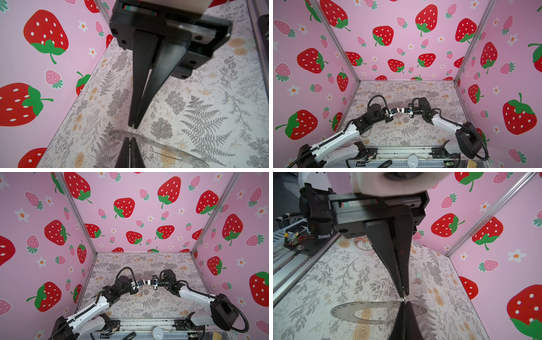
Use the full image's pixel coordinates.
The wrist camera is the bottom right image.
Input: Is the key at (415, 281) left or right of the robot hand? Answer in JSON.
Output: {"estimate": "right"}
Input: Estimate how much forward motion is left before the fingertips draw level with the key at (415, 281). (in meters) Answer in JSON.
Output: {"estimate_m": 0.258}
